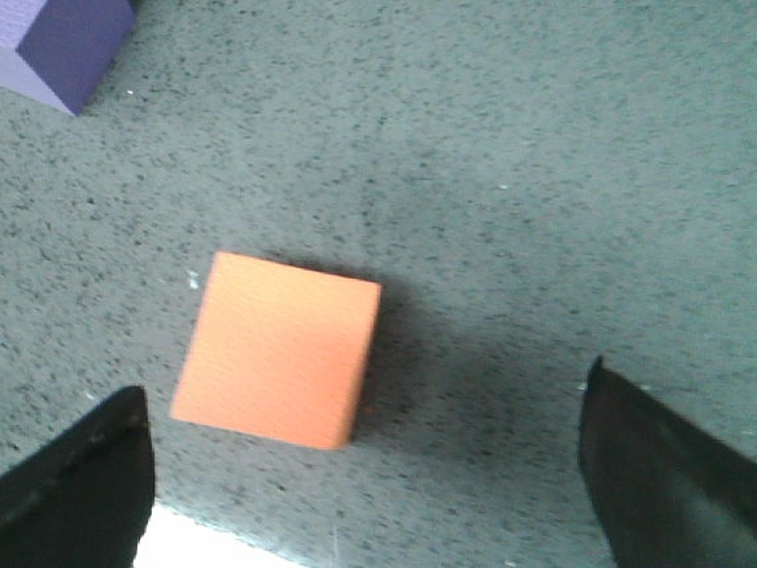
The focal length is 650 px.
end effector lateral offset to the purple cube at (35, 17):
0.130 meters left
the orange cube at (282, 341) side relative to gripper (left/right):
left
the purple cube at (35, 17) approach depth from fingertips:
0.173 meters
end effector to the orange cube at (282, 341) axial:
0.101 meters
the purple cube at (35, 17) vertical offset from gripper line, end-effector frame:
0.065 meters up
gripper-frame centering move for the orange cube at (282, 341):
0.029 meters left, then 0.038 meters down
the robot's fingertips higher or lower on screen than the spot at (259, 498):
higher
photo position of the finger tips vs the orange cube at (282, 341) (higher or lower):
lower
